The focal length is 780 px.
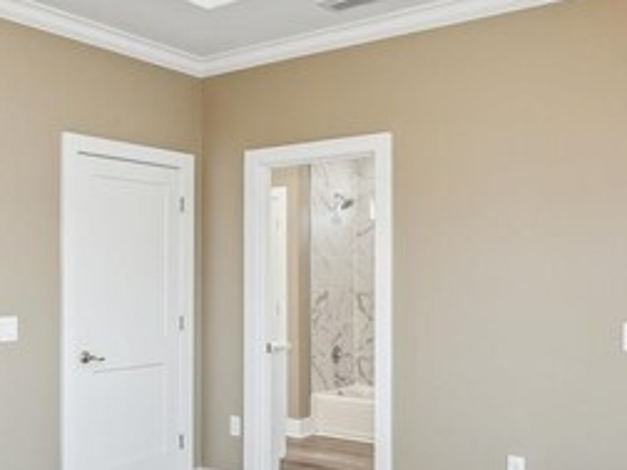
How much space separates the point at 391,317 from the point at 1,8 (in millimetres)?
2610

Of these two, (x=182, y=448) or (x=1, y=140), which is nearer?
(x=1, y=140)

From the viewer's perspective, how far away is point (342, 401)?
681 cm

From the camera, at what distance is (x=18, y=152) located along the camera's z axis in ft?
13.1

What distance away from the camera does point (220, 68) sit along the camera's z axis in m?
5.10

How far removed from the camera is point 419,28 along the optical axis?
14.1 feet

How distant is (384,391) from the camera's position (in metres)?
4.28

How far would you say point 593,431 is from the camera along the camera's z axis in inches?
145

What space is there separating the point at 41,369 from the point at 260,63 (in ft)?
7.52

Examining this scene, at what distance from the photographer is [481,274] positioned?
4043 millimetres

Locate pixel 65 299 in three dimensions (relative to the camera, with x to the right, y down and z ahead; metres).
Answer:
(-1.37, 0.36, 4.18)

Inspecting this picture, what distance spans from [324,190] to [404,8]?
131 inches

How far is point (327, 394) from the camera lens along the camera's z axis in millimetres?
6983

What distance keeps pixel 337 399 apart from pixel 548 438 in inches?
127

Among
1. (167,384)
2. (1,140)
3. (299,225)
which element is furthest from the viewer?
(299,225)

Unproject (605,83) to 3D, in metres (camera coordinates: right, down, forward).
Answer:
(1.36, -0.70, 3.75)

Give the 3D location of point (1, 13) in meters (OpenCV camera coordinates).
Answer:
(-1.60, -1.13, 3.93)

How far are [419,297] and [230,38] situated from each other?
191 cm

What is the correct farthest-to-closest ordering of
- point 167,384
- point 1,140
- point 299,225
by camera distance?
point 299,225 > point 167,384 > point 1,140

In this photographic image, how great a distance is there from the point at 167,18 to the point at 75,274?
1.50 metres

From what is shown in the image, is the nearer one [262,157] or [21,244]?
[21,244]

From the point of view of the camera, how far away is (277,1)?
13.3ft

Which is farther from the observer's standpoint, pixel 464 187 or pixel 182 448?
pixel 182 448
